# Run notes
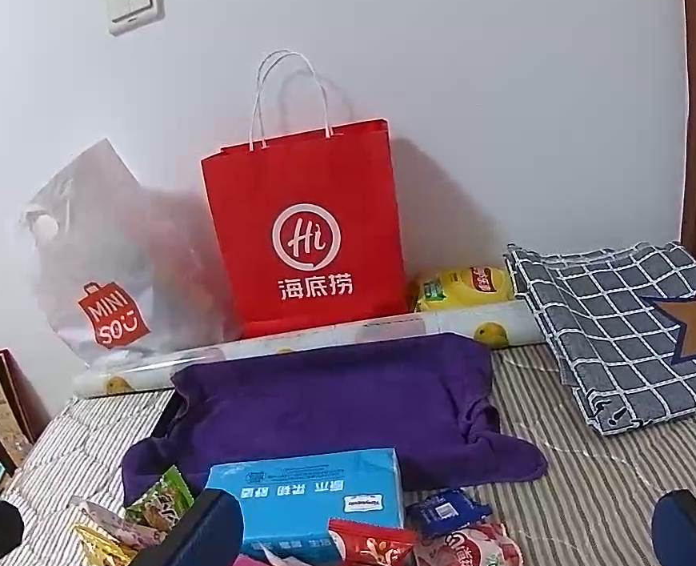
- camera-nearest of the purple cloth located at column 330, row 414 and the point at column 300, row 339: The purple cloth located at column 330, row 414.
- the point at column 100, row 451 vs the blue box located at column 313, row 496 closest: The blue box located at column 313, row 496.
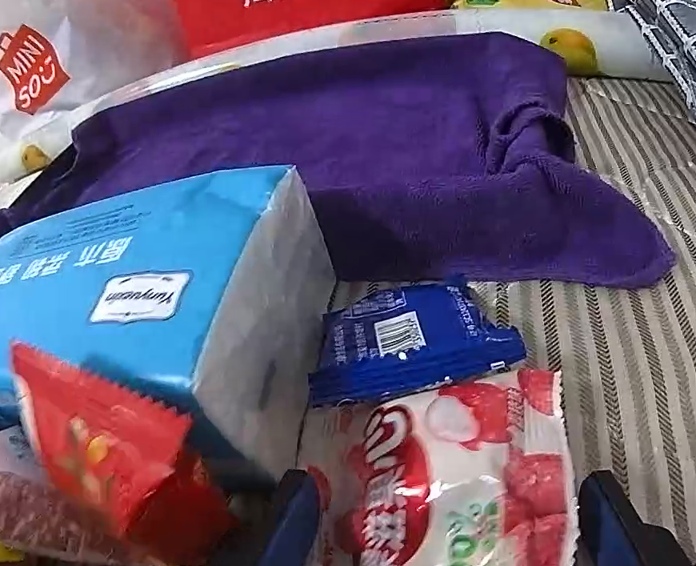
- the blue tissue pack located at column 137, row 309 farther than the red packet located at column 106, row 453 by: 32 mm.
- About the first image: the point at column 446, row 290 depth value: 650 mm.
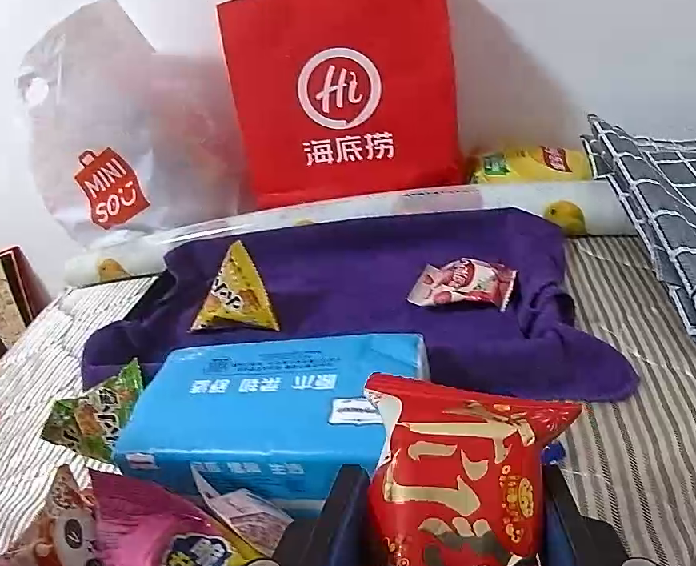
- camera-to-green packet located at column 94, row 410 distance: 275 mm.
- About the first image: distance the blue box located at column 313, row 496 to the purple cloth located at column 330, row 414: 184 mm.
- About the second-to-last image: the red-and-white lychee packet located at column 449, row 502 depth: 89 mm.
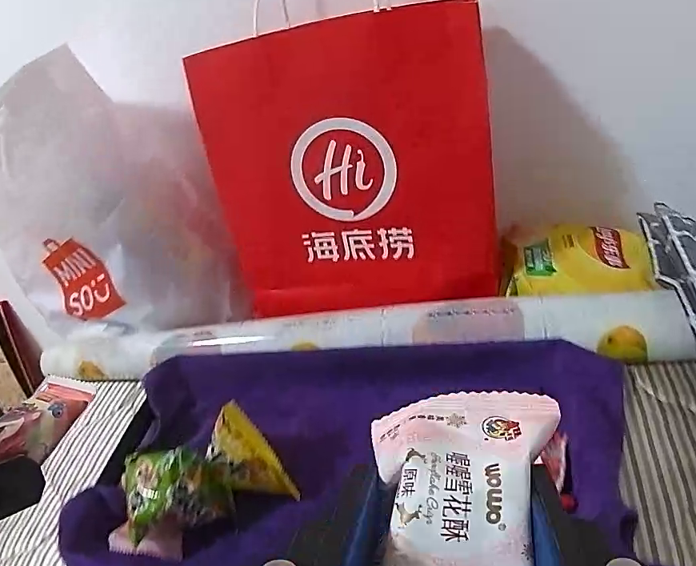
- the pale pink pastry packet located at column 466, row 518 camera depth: 93 mm.
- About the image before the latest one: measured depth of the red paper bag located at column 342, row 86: 462 mm.
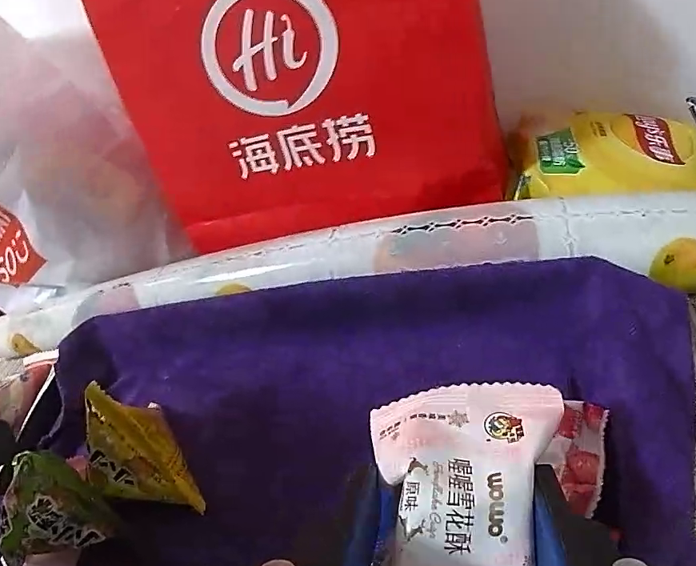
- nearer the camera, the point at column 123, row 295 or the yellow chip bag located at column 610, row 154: The yellow chip bag located at column 610, row 154.
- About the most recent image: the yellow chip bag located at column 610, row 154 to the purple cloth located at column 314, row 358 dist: 217 mm.
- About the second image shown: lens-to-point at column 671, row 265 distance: 150 mm.
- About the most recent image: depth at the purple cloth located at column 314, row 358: 258 mm.
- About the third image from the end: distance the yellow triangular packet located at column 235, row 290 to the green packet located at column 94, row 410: 140 mm.
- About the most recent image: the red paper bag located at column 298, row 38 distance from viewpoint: 242 mm.
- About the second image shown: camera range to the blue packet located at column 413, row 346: 127 mm.
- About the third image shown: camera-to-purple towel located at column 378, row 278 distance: 418 mm.
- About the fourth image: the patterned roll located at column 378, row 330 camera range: 374 mm.
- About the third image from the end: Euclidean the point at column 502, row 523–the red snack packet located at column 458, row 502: 10 mm.
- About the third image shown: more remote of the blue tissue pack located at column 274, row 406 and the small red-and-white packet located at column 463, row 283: The small red-and-white packet.
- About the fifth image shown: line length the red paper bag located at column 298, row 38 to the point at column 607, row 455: 246 mm.
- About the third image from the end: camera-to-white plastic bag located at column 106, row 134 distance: 479 mm.
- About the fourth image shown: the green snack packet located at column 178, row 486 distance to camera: 254 mm.
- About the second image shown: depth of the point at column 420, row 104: 283 mm.
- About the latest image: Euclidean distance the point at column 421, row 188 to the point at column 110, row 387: 237 mm.
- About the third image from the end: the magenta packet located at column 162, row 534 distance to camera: 167 mm.
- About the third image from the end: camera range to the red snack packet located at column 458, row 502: 91 mm.
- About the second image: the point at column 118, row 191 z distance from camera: 313 mm.
